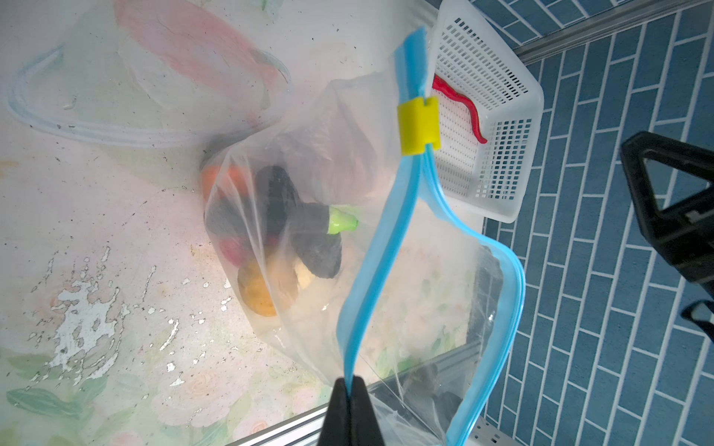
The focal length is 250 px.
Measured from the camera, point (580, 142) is 56.6 centimetres away.
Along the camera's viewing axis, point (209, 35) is 29.6 centimetres out.
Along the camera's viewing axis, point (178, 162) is 30.0 centimetres out.
